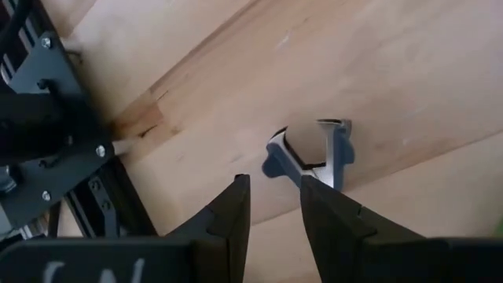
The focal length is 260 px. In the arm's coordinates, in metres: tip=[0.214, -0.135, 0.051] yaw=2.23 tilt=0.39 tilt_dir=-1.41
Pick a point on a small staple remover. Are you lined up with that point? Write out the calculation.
Small staple remover: at (338, 154)
Spot straight below the gripper: (301, 158)
Error right in the image ≈ 0.023 m
Error up in the image ≈ 0.006 m
Image right, in the arm's axes = (cos(yaw), sin(yaw)) = (cos(2.23), sin(2.23)) = (-0.612, 0.790)
Image up, in the arm's axes = (-sin(yaw), cos(yaw)) = (-0.790, -0.612)
Move = error right × image right + error up × image up = 0.023 × (-0.612, 0.790) + 0.006 × (-0.790, -0.612) = (-0.019, 0.014) m
Target = tip + move = (0.214, -0.135) + (-0.019, 0.014) = (0.195, -0.121) m
Distance to move = √((-0.019)² + 0.014²) = 0.024 m
Lined up (within 0.02 m)? 0.024 ≥ 0.02, so no
